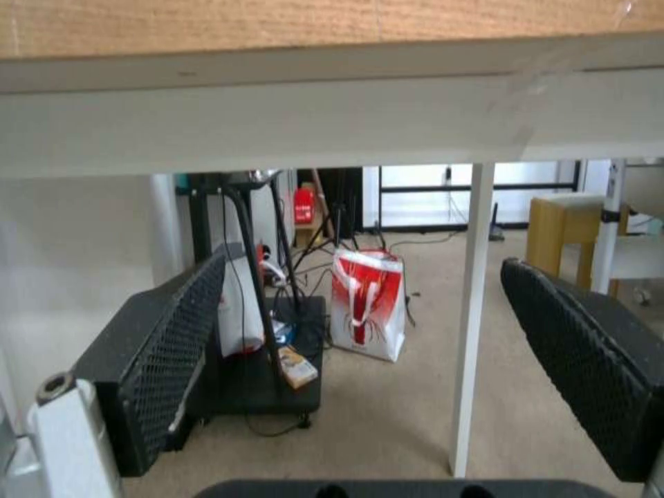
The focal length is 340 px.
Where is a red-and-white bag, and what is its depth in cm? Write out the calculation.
Pixel: (367, 319)
Endpoints: (331, 304), (405, 306)
Size in the image = √((405 - 331)² + (306 - 304)²) = 74 px
Actual size ≈ 30.0 cm
Depth = focal length × actual size / size in the image = 340 × 30.0 / 74 = 137.8 cm
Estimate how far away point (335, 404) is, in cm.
115.3
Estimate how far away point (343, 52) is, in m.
0.154
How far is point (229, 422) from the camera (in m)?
1.095
